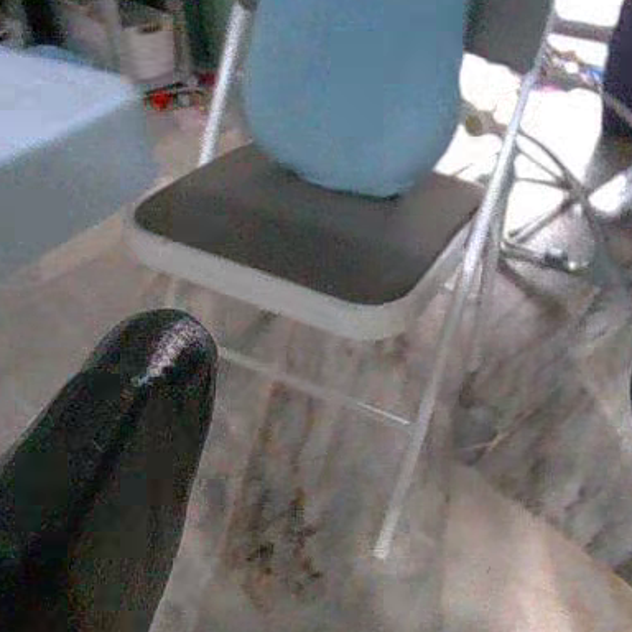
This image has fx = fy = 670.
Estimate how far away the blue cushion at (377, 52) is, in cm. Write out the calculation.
Actual size ≈ 24.4 cm
Endpoints: (253, 36), (460, 64)
Size in the image = sqrt((460 - 253)^2 + (64 - 36)^2) = 209 px
Depth = focal length * actual size / size in the image = 670 * 24.4 / 209 = 78.2 cm
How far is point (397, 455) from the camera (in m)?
0.974
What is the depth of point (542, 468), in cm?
98.7
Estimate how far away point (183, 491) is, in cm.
9.1
